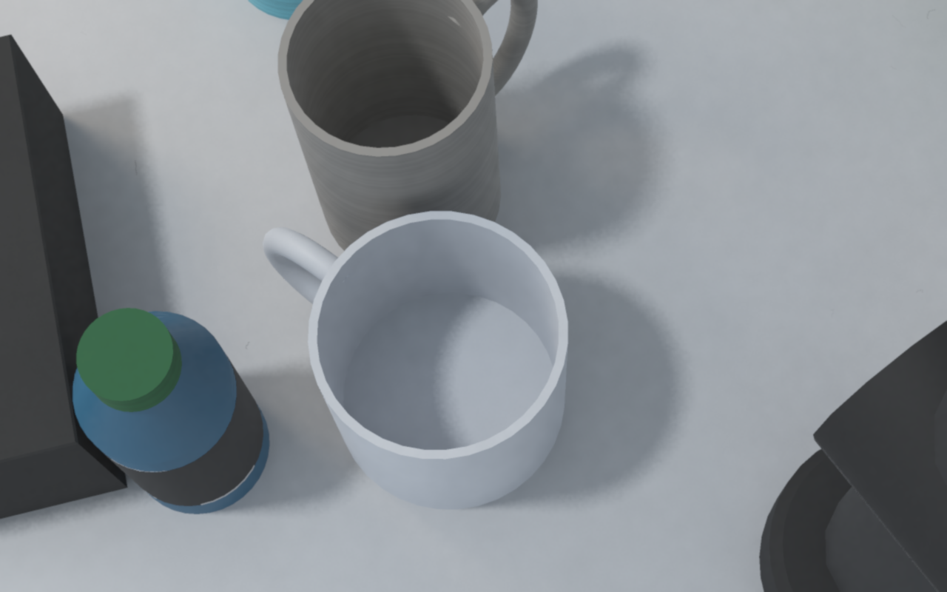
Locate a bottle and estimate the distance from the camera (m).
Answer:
[169,409], 0.508 m

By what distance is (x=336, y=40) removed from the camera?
0.568 metres

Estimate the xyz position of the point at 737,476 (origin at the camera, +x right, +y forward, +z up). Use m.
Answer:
(0.097, 0.594, -0.067)

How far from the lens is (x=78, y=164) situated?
64.6cm

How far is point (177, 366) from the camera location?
0.501 meters

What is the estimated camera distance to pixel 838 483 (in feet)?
1.825

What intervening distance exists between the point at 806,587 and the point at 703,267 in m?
0.136

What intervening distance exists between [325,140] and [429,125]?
128mm

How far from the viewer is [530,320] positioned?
0.605 m

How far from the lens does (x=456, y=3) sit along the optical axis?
0.539m

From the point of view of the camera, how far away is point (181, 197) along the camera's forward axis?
2.099 feet

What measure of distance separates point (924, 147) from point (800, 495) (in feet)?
0.535

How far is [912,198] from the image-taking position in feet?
2.058

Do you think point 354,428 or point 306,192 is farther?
point 306,192

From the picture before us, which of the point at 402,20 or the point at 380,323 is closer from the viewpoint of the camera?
the point at 402,20

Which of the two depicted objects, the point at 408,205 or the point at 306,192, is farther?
the point at 306,192

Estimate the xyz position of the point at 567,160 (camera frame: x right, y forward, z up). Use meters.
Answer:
(0.037, 0.638, 0.054)

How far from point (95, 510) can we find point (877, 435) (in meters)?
0.309
